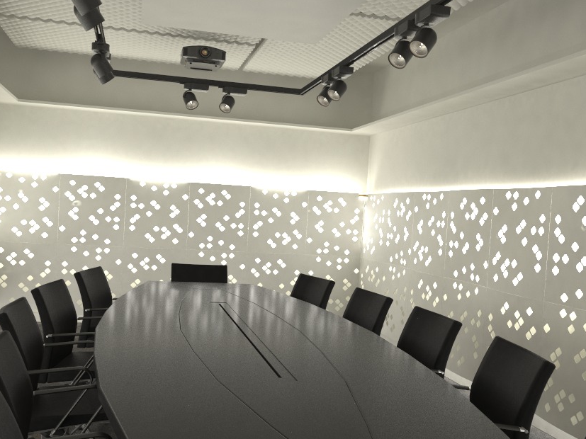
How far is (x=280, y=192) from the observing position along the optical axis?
6282 millimetres

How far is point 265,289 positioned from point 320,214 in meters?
2.34

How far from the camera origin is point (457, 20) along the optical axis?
15.6 ft

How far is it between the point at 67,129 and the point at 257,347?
4240 mm

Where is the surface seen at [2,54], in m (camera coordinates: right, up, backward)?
(-2.67, 1.51, -5.73)

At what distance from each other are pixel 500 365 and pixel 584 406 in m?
1.26

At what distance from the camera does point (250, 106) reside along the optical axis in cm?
631

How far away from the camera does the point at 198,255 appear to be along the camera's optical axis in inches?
240

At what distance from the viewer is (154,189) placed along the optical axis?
6.10m

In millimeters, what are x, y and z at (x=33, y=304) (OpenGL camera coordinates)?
(-2401, -784, -5734)

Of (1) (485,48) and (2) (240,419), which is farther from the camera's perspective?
(1) (485,48)

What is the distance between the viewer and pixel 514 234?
392 cm

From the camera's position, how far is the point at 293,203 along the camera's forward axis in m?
6.31

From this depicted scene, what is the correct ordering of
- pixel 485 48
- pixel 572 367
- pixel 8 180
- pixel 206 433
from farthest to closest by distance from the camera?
pixel 8 180, pixel 485 48, pixel 572 367, pixel 206 433

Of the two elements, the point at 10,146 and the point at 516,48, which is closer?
the point at 516,48

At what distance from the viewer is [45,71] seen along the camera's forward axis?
19.1 ft

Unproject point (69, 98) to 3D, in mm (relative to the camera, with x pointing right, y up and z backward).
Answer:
(-2102, 1144, -5887)

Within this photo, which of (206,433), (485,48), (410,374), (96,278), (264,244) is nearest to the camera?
(206,433)

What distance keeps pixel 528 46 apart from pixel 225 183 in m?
3.20

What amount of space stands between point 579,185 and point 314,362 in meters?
1.95

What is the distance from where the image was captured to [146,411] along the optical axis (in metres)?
1.56

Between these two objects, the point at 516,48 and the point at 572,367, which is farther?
the point at 516,48

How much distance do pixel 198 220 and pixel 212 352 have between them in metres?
4.03
